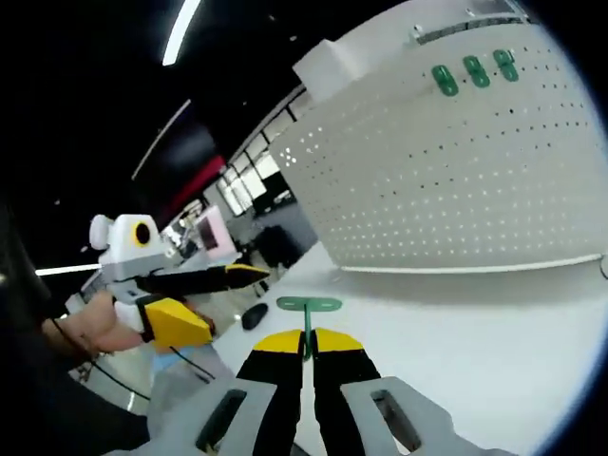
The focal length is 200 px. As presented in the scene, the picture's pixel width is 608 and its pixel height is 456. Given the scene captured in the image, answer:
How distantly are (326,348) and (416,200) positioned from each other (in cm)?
28.9

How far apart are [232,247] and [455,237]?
768 mm

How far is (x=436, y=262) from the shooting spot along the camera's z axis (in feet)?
1.066

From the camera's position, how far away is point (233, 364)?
1.280 feet

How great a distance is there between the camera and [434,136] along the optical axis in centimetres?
21.2

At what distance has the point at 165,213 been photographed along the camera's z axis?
0.750m

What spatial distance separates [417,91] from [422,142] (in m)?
0.075

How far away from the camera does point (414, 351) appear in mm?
230

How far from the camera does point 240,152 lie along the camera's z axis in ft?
16.539

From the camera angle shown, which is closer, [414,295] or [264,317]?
[414,295]

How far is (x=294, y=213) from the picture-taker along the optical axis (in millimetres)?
2441

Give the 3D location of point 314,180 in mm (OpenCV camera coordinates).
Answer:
(15, -115, 415)

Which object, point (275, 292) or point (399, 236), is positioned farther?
point (275, 292)

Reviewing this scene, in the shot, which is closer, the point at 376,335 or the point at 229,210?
the point at 376,335

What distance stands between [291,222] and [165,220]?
1.849 m

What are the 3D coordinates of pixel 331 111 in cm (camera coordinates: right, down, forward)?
(3.9, -20.7, 29.0)

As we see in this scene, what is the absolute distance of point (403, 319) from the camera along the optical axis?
0.965ft
